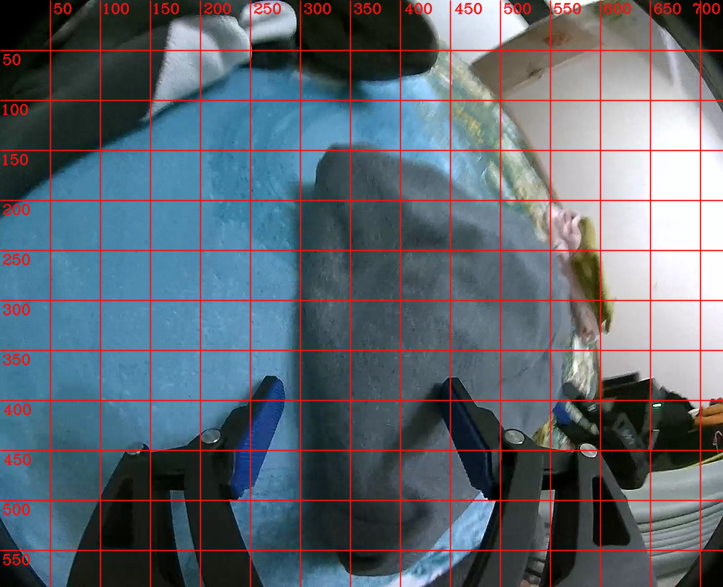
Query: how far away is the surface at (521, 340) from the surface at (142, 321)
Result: Around 20.3 centimetres, point to point.
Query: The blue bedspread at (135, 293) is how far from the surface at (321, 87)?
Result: I get 23.3 centimetres.
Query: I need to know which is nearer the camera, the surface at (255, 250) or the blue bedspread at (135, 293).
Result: That's the blue bedspread at (135, 293).
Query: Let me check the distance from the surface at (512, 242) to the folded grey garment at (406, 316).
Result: Around 9.8 centimetres, point to point.
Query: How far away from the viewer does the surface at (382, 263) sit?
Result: Depth: 13.0 centimetres.
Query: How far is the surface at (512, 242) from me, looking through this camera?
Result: Around 15.7 centimetres.
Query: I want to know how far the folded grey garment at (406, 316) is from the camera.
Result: Roughly 12.1 centimetres.
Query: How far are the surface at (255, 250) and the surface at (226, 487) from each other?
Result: Around 10.5 centimetres.
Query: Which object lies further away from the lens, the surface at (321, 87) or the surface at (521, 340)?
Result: Probably the surface at (321, 87).
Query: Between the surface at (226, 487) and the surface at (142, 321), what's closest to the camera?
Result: It's the surface at (226, 487).
